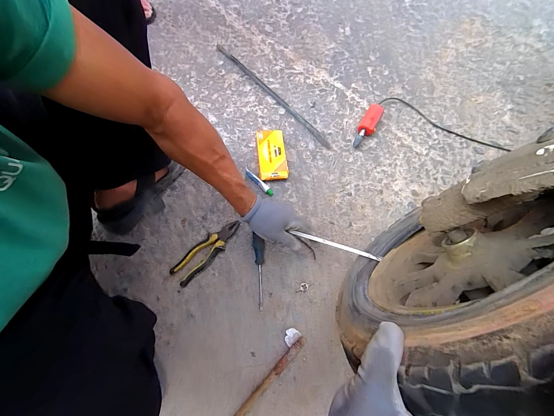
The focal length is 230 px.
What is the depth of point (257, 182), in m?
0.608
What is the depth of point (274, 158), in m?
0.636
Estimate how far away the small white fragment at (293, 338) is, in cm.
49.6
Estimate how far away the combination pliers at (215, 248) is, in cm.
55.6
